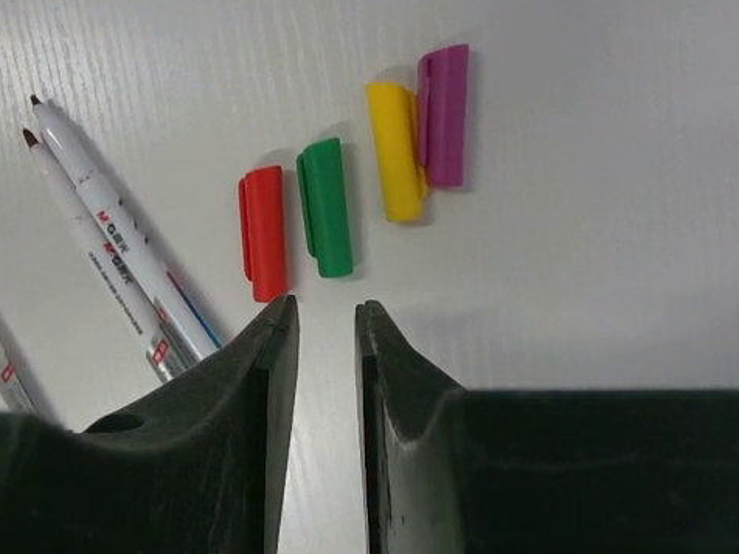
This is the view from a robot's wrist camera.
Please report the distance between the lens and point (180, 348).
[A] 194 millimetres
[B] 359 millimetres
A
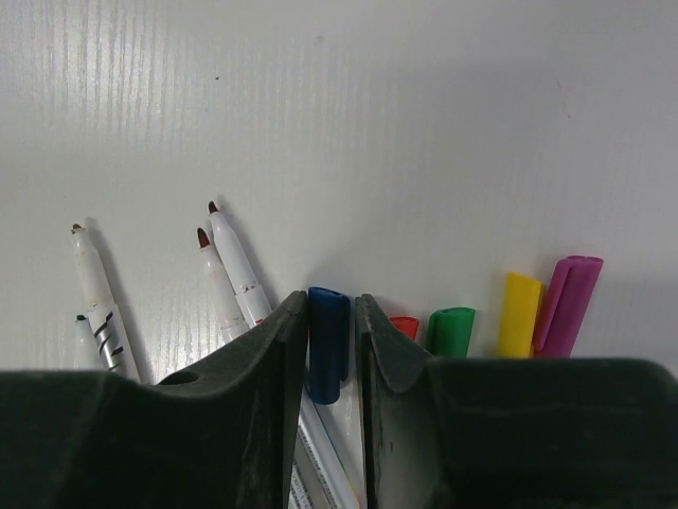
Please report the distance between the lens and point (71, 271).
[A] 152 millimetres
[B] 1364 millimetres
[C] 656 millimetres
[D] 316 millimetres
A
